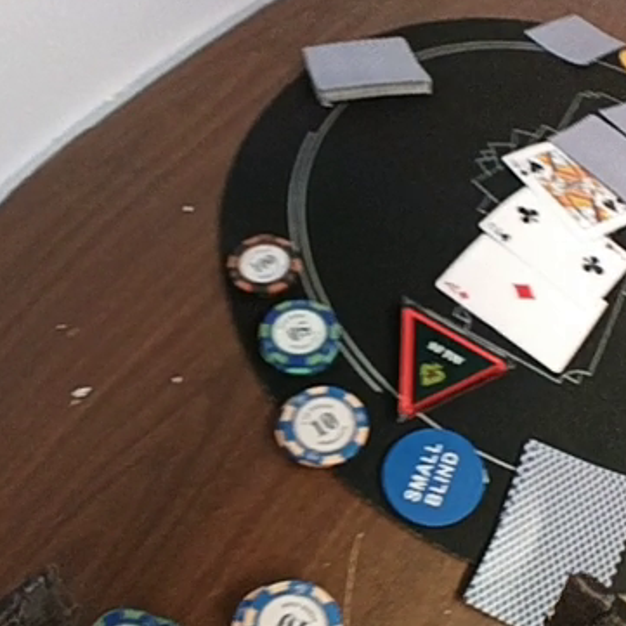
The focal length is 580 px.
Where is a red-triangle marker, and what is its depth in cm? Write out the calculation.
Pixel: (444, 365)
Opposite edges: (401, 362), (507, 366)
Size in the image = √((507 - 401)² + (366 - 362)²) = 106 px
Actual size ≈ 5.6 cm
Distance = focal length × actual size / size in the image = 580 × 5.6 / 106 = 30.6 cm
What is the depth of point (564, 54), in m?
0.446
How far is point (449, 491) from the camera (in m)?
0.257
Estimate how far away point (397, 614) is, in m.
0.234
